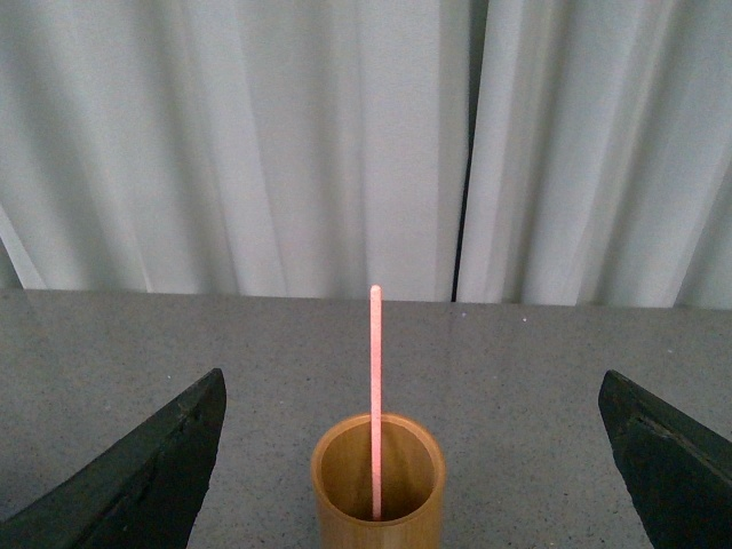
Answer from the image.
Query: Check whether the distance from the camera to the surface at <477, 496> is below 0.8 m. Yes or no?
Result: yes
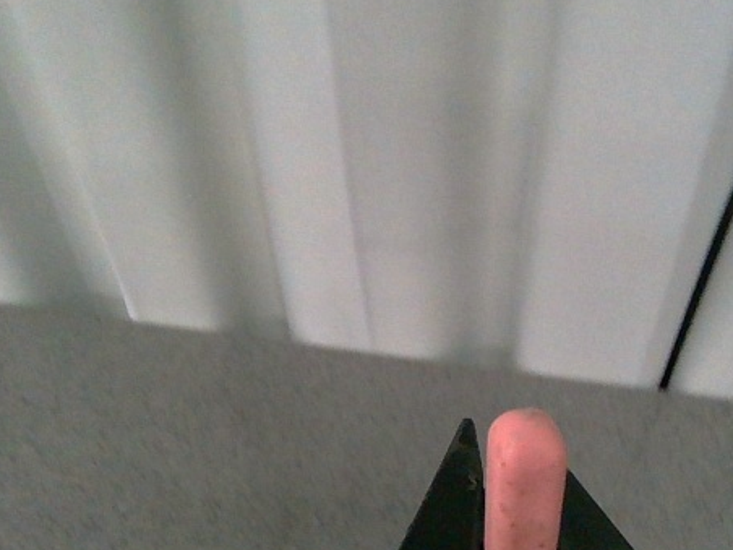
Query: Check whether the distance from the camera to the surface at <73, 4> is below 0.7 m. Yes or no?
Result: yes
